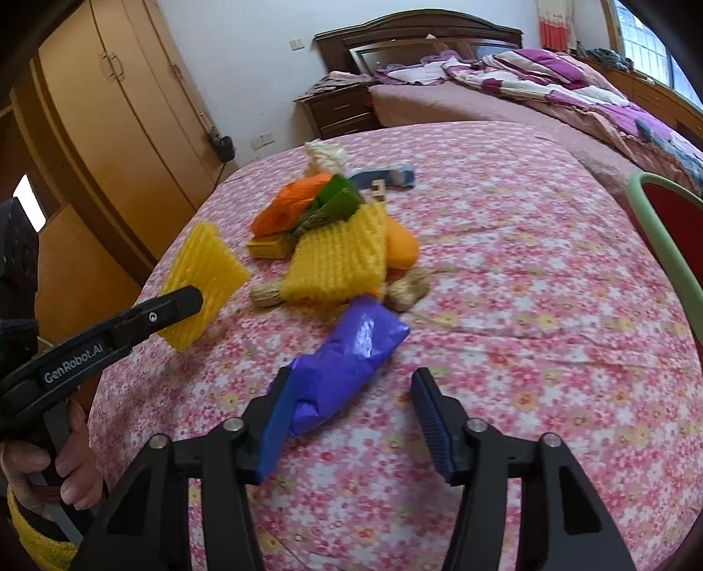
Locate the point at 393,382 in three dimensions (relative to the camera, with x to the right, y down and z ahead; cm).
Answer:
(2.1, 3.9, 13.2)

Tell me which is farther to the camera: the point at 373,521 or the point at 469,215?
the point at 469,215

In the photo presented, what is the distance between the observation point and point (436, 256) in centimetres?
17.3

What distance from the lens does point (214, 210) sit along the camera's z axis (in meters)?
0.351

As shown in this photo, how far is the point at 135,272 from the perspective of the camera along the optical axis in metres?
0.505

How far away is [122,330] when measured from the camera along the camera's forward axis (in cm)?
9.1

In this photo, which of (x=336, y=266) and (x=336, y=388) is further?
(x=336, y=266)

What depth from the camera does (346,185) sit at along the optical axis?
169mm

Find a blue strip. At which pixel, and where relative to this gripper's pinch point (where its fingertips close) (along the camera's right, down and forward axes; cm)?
[387, 175], offset (3.2, -16.1, 10.8)

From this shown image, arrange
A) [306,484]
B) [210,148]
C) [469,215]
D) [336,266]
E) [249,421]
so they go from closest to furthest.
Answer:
[249,421] → [306,484] → [336,266] → [469,215] → [210,148]

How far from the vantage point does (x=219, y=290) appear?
162 millimetres

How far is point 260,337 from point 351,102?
5.946 feet

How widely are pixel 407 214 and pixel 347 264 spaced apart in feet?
0.328

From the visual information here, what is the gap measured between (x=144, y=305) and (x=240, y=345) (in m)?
0.074

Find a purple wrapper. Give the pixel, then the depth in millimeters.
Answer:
[346, 356], 122 millimeters

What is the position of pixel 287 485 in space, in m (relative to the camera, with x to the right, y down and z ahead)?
(-0.033, 0.090, 0.111)

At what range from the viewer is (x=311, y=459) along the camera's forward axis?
0.118 metres

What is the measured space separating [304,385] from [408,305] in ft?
0.240

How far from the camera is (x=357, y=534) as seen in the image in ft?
0.291
